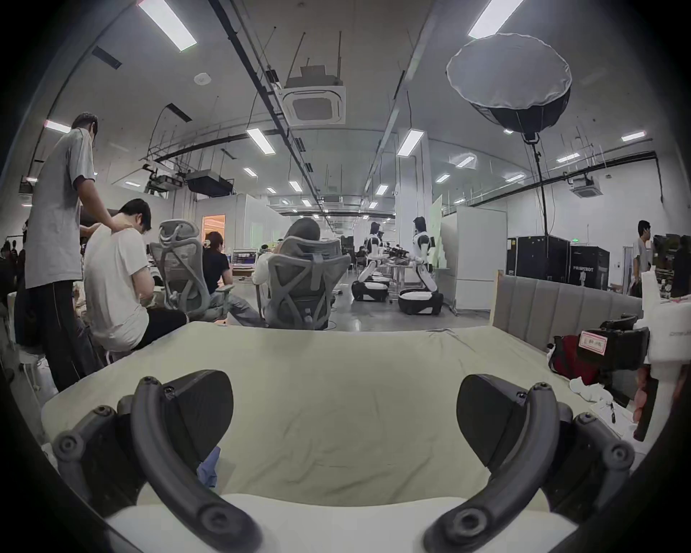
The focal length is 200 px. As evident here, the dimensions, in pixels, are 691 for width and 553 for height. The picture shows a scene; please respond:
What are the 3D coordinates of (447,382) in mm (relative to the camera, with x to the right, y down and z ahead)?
(363, 376, 614)

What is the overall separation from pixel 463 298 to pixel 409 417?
314.3 cm

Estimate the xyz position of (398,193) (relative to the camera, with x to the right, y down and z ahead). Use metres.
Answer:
(1.645, -2.582, 5.892)

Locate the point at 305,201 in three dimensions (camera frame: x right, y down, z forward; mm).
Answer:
(-1686, -3191, 8124)

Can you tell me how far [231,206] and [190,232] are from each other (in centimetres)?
641.3

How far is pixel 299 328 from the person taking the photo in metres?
1.35

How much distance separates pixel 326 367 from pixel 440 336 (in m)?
0.68

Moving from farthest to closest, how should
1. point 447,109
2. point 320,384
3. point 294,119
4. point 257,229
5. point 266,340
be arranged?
1. point 257,229
2. point 447,109
3. point 294,119
4. point 266,340
5. point 320,384

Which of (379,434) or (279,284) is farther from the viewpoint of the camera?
(279,284)

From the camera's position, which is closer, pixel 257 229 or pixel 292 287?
pixel 292 287

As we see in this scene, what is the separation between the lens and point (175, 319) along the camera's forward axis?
950 millimetres

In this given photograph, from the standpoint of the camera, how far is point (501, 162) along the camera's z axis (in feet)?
18.73

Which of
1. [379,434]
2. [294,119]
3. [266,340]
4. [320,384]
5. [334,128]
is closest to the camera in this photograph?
[379,434]

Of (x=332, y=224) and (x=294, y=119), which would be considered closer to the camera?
(x=294, y=119)

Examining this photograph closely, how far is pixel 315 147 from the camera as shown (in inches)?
259.96

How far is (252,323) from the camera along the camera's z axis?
71.89 inches

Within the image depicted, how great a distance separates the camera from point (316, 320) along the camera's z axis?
1.36 m

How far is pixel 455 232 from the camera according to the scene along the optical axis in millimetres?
3099

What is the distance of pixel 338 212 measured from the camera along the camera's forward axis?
8.02 meters

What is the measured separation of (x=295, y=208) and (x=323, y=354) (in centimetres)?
837.3

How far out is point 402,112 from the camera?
174.14 inches

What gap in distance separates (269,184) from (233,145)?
2.46 metres

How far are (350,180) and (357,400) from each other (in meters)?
8.93
